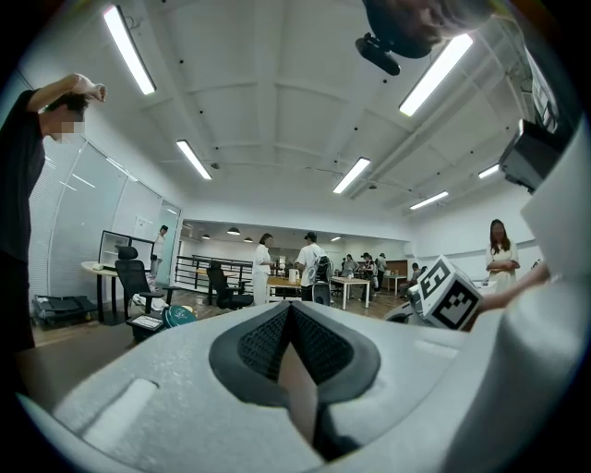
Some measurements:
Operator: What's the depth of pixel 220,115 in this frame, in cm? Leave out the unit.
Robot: 207.6
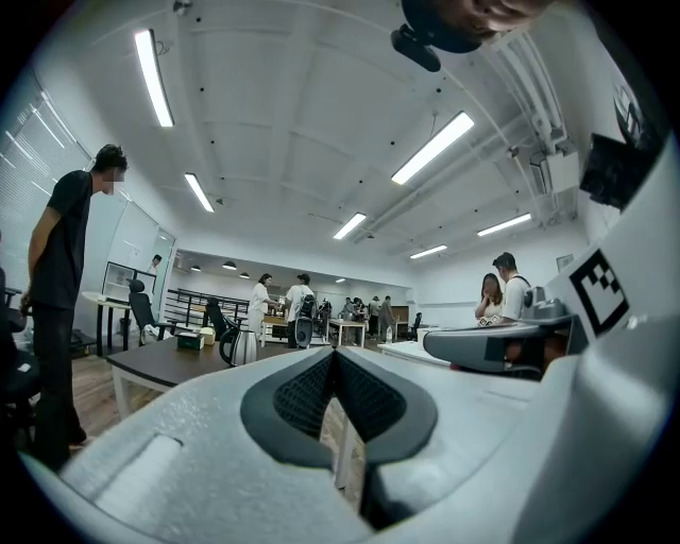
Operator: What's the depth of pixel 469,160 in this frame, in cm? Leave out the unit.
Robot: 202.3
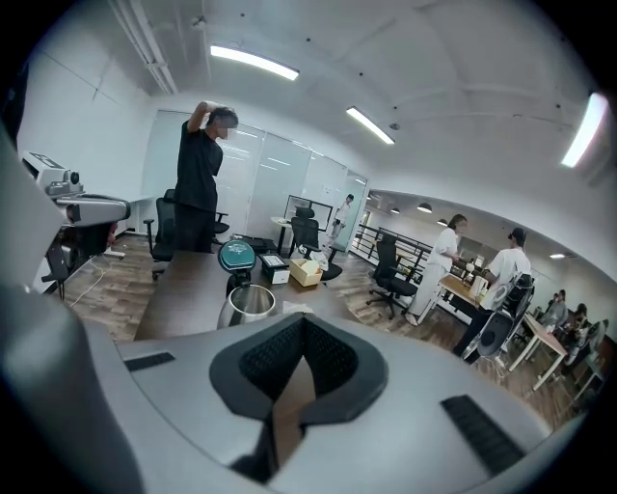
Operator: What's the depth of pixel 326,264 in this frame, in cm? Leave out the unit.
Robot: 189.1
